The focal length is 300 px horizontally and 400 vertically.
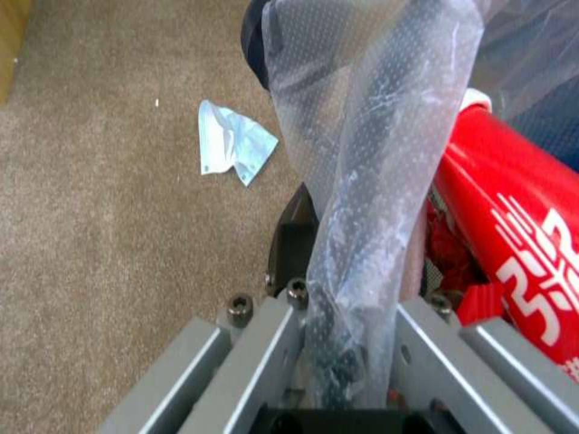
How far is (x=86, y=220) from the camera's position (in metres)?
0.411

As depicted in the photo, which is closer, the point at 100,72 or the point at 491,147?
the point at 491,147

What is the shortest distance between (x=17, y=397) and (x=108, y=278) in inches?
5.14

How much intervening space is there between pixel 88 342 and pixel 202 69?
0.368m

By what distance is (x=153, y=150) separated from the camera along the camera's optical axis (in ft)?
1.509

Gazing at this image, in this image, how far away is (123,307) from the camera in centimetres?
38.3

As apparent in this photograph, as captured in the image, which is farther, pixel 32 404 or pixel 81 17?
pixel 81 17

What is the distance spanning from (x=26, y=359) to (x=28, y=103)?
0.295m

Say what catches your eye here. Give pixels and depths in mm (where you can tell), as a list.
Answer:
- liner [362, 181]
- blue-white paper scrap [232, 145]: 449 mm
- red cup [518, 223]

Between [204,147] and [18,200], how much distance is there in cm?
25.8

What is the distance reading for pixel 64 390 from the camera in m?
0.345

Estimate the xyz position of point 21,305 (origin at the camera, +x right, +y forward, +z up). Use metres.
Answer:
(-0.337, 0.365, -0.081)

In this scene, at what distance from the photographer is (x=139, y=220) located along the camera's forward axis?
422 millimetres

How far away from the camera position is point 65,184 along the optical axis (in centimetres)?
42.2

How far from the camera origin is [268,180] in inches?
18.62

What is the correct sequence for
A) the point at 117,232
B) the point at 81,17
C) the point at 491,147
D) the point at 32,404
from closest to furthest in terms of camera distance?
the point at 491,147 → the point at 32,404 → the point at 117,232 → the point at 81,17

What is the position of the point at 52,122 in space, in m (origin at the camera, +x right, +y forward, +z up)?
(-0.366, 0.449, 0.113)

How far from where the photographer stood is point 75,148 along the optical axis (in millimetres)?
442
